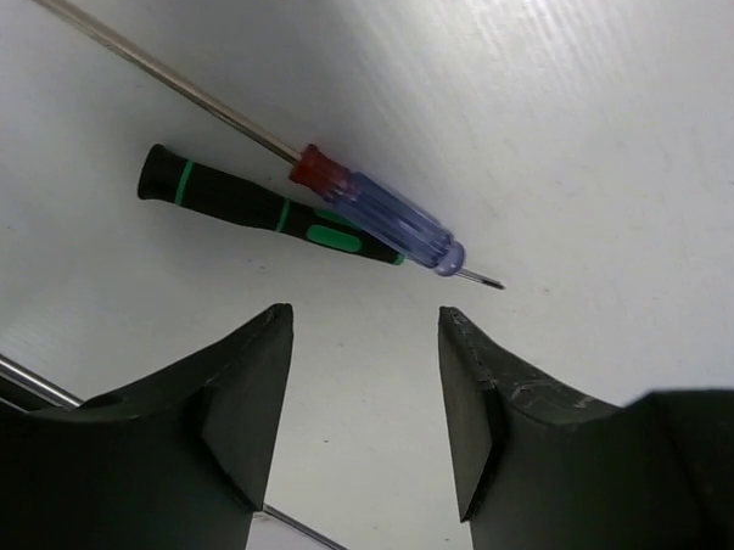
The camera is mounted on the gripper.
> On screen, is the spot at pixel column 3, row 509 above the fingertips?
No.
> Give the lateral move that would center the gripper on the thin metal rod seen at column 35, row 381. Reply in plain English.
0.168m left, more or less.
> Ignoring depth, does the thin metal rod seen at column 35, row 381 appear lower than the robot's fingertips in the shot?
Yes.
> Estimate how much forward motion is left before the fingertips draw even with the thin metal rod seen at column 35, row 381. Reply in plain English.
Approximately 0.021m.
